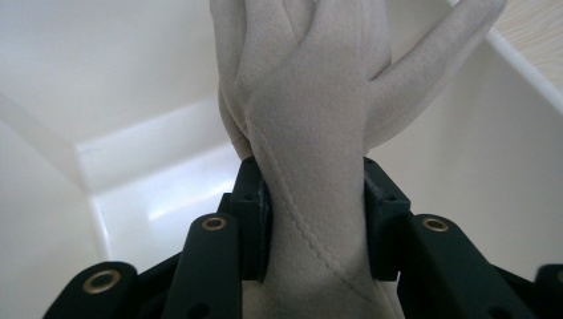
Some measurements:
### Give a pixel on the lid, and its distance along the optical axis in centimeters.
can't see any lid

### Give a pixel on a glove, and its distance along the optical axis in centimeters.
column 312, row 133, 8 centimetres

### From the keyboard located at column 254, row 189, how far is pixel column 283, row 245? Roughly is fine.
no keyboard in this image

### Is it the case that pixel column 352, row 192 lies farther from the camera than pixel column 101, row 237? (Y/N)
N

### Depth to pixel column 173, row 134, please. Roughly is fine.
25 centimetres

